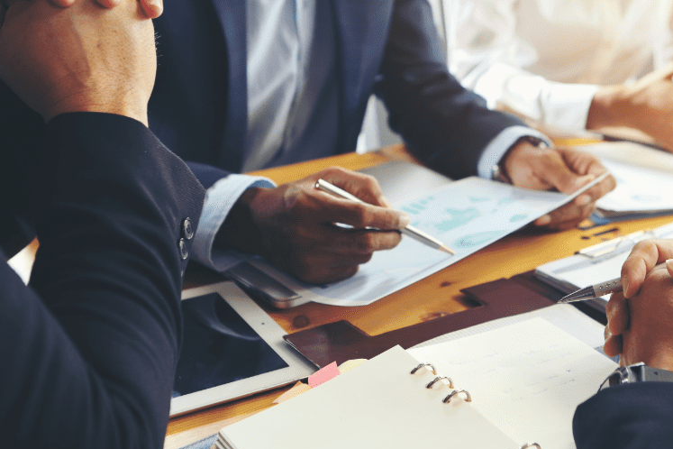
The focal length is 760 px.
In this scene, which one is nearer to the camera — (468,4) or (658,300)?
(658,300)

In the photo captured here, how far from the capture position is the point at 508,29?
188 cm

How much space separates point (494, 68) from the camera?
5.93 ft

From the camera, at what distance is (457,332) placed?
0.83 metres

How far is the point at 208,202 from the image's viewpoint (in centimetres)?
106

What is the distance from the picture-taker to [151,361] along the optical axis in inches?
21.6

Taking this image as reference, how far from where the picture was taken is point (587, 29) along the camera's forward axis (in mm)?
1946

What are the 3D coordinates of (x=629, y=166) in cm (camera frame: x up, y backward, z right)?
(11, -135, 54)

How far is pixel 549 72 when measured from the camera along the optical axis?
2026 millimetres

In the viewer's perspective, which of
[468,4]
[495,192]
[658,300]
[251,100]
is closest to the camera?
[658,300]

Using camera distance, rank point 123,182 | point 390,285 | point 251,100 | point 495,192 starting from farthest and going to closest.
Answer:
point 251,100, point 495,192, point 390,285, point 123,182

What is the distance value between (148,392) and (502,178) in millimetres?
865

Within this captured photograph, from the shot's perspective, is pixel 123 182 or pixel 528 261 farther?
pixel 528 261

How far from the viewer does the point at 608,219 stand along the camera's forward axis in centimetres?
114

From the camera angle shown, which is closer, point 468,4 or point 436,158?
point 436,158

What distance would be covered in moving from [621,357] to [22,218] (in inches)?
27.4

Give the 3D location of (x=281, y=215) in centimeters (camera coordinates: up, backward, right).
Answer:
(1, -98, -7)

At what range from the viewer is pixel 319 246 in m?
0.94

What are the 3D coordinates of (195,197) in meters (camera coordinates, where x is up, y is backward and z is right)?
(0.02, -0.68, -0.12)

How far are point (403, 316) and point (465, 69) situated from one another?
45.2 inches

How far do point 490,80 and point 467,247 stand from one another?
2.95 feet

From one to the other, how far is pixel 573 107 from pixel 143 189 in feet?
3.99

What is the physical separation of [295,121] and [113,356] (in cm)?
114
